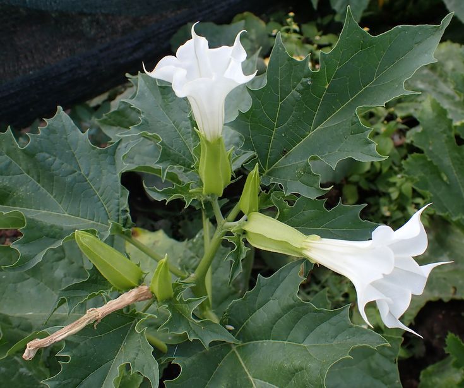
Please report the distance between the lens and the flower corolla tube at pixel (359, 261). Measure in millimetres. Around 285 millimetres.
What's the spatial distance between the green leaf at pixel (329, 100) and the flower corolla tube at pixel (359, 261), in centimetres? About 9.9 centimetres apart.
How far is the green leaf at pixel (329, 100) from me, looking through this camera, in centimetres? About 35.6 centimetres.
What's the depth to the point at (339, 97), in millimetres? It's roughly 353 millimetres from the lens.
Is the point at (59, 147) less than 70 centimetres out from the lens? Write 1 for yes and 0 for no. 1
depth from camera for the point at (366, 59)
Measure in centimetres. Depth: 34.3 centimetres.
